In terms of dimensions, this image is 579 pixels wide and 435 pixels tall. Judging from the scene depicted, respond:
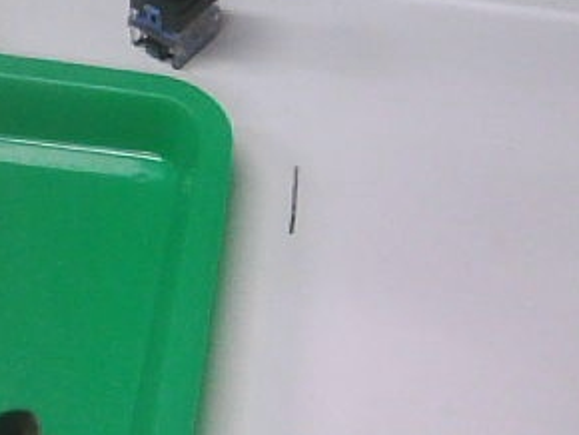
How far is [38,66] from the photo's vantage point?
0.424m

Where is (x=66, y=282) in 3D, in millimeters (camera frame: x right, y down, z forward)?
(-89, 26, 396)

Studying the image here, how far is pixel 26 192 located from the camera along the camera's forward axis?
1.378 feet

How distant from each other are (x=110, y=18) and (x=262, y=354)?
0.656 ft

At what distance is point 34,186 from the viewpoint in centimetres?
42.2

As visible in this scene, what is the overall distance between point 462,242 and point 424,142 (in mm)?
58

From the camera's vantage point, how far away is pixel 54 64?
0.426 meters

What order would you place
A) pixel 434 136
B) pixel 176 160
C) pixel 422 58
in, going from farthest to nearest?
pixel 422 58
pixel 434 136
pixel 176 160

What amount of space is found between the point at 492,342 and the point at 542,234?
0.212 ft

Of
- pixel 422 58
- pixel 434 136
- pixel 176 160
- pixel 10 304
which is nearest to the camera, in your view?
pixel 10 304

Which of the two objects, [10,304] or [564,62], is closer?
[10,304]

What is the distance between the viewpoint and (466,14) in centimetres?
52.5

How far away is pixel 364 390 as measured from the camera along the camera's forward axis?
38.6 centimetres

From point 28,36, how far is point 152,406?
0.710 feet

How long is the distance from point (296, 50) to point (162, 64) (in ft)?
0.223

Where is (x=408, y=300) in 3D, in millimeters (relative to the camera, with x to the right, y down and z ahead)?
(50, 35, 414)

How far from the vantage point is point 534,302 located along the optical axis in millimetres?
421

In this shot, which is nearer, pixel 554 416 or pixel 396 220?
pixel 554 416

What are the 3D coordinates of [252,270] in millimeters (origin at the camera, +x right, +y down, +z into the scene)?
(-15, 22, 412)

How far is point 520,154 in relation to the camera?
470 mm

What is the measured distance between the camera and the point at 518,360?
15.87 inches

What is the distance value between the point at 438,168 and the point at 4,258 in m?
0.198

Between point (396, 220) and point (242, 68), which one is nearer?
point (396, 220)
